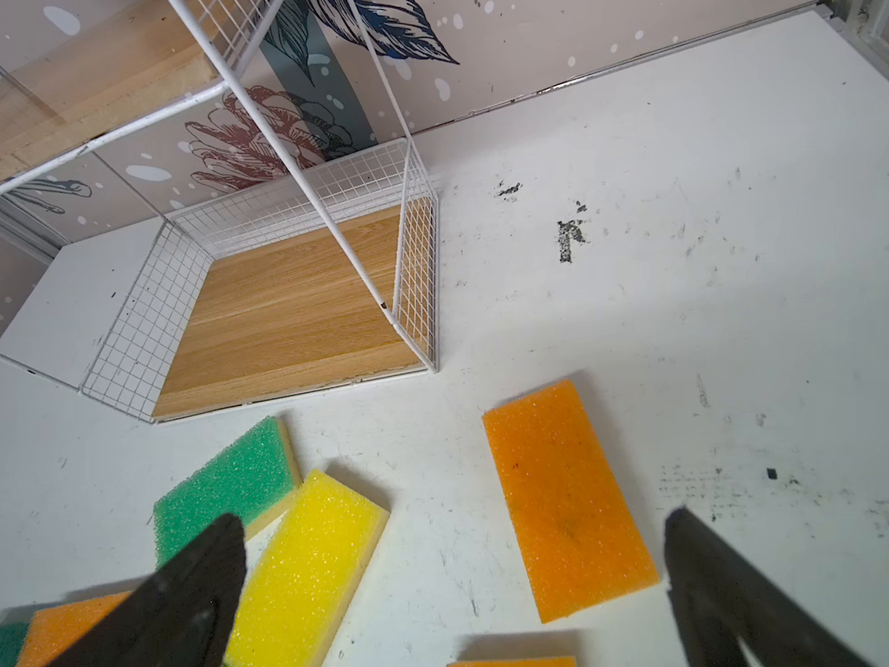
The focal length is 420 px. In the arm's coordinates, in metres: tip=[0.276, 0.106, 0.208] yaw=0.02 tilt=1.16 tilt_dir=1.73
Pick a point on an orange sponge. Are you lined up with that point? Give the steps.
Orange sponge: at (587, 557)
Where the gripper would land if lowered vertically: (550, 596)
Error right in the image ≈ 0.023 m
Error up in the image ≈ 0.016 m
Image right, in the arm's axes = (cos(yaw), sin(yaw)) = (cos(0.02), sin(0.02)) = (1.000, 0.020)
Image up, in the arm's axes = (-sin(yaw), cos(yaw)) = (-0.020, 1.000)
Move = error right × image right + error up × image up = 0.023 × (1.000, 0.020) + 0.016 × (-0.020, 1.000) = (0.023, 0.016) m
Target = tip + move = (0.276, 0.106) + (0.023, 0.016) = (0.299, 0.122) m
Length of the move = √(0.023² + 0.016²) = 0.028 m
Lined up (within 0.02 m)? 0.028 ≥ 0.02, so no
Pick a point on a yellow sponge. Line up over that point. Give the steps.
Yellow sponge: at (299, 591)
Where the gripper would land if lowered vertically: (550, 596)
Error right in the image ≈ -0.161 m
Error up in the image ≈ 0.007 m
Image right, in the arm's axes = (cos(yaw), sin(yaw)) = (cos(0.02), sin(0.02)) = (1.000, 0.020)
Image up, in the arm's axes = (-sin(yaw), cos(yaw)) = (-0.020, 1.000)
Move = error right × image right + error up × image up = -0.161 × (1.000, 0.020) + 0.007 × (-0.020, 1.000) = (-0.161, 0.004) m
Target = tip + move = (0.276, 0.106) + (-0.161, 0.004) = (0.115, 0.110) m
Length of the move = √((-0.161)² + 0.004²) = 0.161 m
Lined up to begin with (within 0.02 m)? 0.161 ≥ 0.02, so no
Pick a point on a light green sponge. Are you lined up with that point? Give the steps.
Light green sponge: at (249, 479)
Where the gripper would land if lowered vertically: (550, 596)
Error right in the image ≈ -0.222 m
Error up in the image ≈ 0.078 m
Image right, in the arm's axes = (cos(yaw), sin(yaw)) = (cos(0.02), sin(0.02)) = (1.000, 0.020)
Image up, in the arm's axes = (-sin(yaw), cos(yaw)) = (-0.020, 1.000)
Move = error right × image right + error up × image up = -0.222 × (1.000, 0.020) + 0.078 × (-0.020, 1.000) = (-0.224, 0.074) m
Target = tip + move = (0.276, 0.106) + (-0.224, 0.074) = (0.052, 0.180) m
Length of the move = √((-0.224)² + 0.074²) = 0.236 m
Lined up (within 0.02 m)? 0.236 ≥ 0.02, so no
